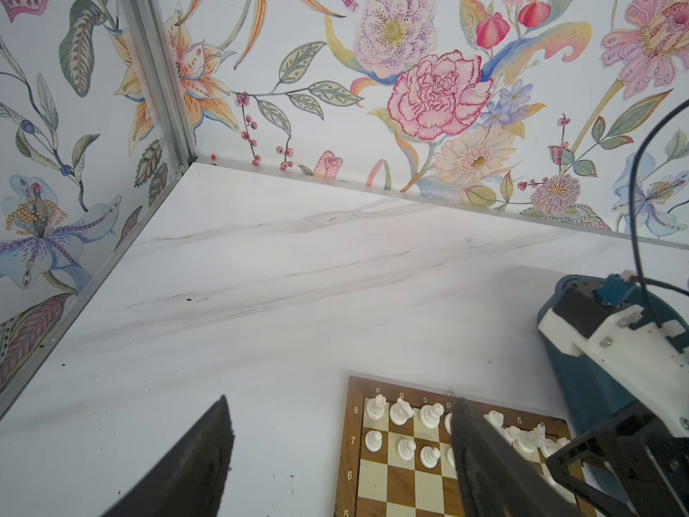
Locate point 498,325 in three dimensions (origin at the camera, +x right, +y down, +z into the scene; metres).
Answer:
(0.211, 0.086, 0.402)

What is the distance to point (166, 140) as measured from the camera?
20.38 inches

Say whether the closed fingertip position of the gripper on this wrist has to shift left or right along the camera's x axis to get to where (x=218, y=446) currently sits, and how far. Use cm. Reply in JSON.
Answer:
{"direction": "left", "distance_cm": 3.5}

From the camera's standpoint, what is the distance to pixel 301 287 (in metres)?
0.39

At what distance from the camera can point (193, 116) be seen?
518 millimetres

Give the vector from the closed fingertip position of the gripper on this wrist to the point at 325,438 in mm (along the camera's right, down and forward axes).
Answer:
(-18, 117, 195)

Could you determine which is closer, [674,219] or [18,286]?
[18,286]

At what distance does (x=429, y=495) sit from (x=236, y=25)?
1.930ft

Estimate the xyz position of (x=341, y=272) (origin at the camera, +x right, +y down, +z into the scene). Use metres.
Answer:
(-0.004, 0.018, 0.421)

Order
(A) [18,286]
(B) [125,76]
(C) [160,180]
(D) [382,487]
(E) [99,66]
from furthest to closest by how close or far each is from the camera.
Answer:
(C) [160,180]
(B) [125,76]
(E) [99,66]
(A) [18,286]
(D) [382,487]

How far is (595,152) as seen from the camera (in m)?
0.52

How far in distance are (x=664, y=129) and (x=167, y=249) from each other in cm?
80.5

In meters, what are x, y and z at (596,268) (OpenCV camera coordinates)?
(0.433, 0.016, 0.502)

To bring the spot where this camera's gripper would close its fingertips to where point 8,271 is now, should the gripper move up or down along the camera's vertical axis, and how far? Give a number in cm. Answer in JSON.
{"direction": "up", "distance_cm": 3.6}

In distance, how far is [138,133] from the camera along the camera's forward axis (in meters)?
0.45

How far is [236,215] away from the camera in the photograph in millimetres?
459

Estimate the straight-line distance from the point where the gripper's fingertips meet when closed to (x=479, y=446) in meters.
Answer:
0.04

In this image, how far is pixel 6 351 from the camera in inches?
12.43

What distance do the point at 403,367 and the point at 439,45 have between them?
0.43 m

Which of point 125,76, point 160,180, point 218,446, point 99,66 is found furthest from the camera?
point 160,180

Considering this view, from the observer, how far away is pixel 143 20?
393 millimetres

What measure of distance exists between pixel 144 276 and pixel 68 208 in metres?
0.12

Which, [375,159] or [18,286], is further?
[375,159]

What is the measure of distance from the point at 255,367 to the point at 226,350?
3.9 centimetres

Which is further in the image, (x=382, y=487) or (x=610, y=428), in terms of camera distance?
(x=382, y=487)

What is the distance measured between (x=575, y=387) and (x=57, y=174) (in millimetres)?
638

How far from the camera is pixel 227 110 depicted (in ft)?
1.66
